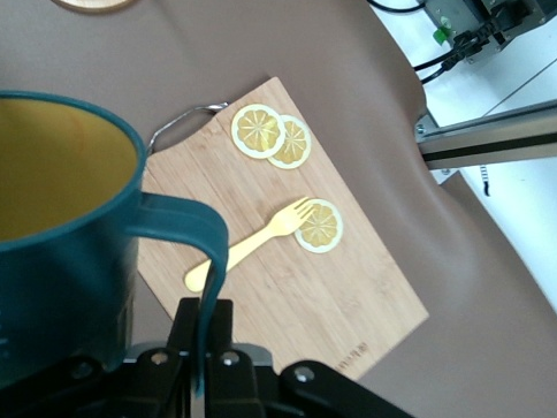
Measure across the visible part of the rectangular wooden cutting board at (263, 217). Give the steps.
True size: about 32.5 cm
Edge pixels: (206, 124), (360, 374)
Apparent size = sqrt((360 - 206)^2 + (374 - 124)^2) = 294 px
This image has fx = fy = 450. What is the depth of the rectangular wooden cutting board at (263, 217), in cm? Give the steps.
Depth = focal length * true size / apparent size = 450 * 32.5 / 294 = 49.7 cm
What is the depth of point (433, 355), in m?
0.535
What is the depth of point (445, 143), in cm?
49.1
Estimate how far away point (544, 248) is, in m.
0.595
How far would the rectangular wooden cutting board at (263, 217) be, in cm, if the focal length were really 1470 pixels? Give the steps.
Depth = focal length * true size / apparent size = 1470 * 32.5 / 294 = 162.5 cm
